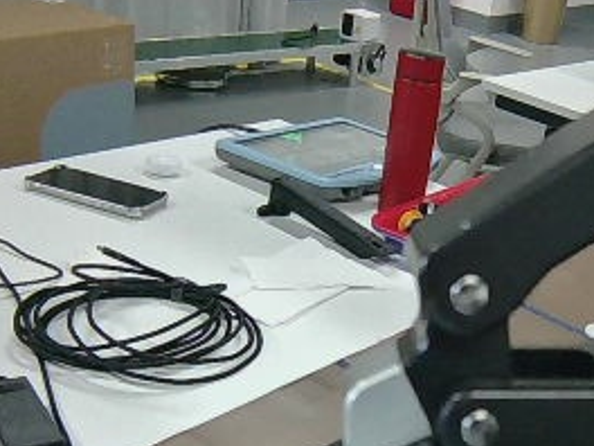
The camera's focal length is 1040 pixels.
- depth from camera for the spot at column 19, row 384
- It's roughly 91.4 cm from the lens.
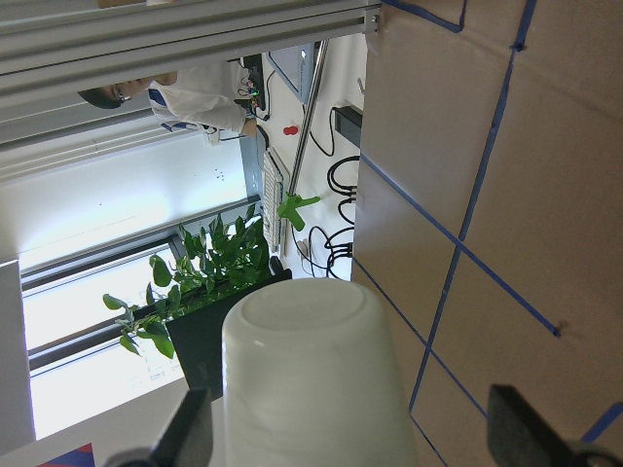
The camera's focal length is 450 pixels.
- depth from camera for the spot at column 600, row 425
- It's roughly 47.8 cm from the lens.
